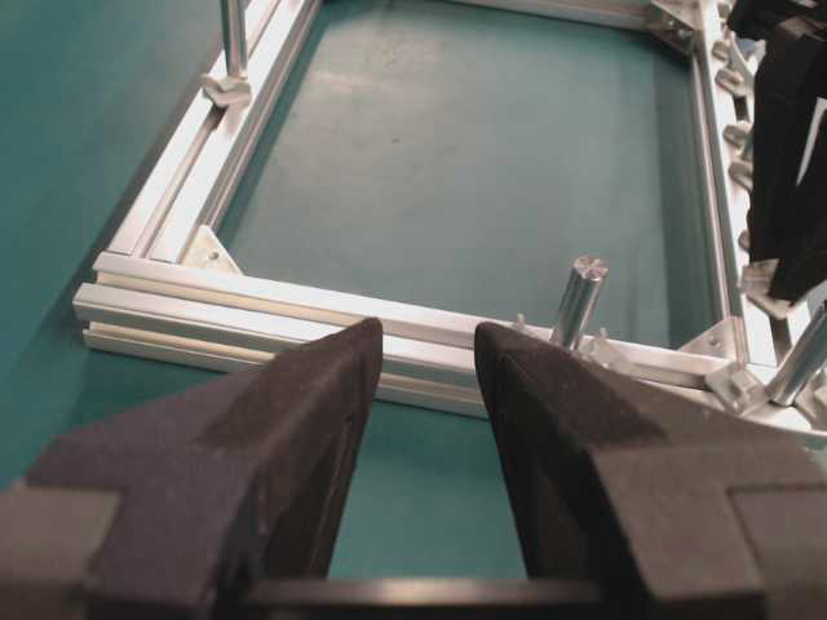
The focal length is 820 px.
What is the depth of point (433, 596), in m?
0.07
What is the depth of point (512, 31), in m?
0.55
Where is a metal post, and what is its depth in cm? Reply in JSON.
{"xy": [589, 271], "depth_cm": 29.2}
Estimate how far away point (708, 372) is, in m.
0.33
